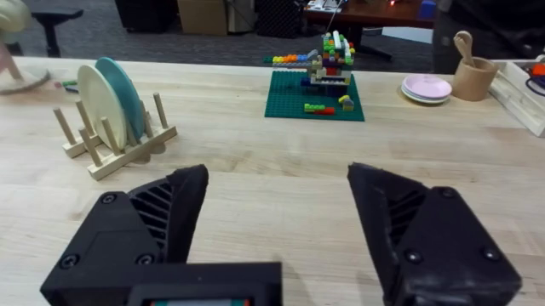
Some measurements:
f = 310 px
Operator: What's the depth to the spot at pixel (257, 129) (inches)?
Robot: 18.9 in
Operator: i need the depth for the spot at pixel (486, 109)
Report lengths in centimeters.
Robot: 52.8 cm
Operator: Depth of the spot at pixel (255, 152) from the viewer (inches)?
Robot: 17.2 in
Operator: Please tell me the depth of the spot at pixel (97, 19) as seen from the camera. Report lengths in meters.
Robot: 3.507 m
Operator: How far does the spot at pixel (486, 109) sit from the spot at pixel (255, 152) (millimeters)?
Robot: 404 mm
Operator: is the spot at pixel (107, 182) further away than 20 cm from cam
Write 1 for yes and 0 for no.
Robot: 1
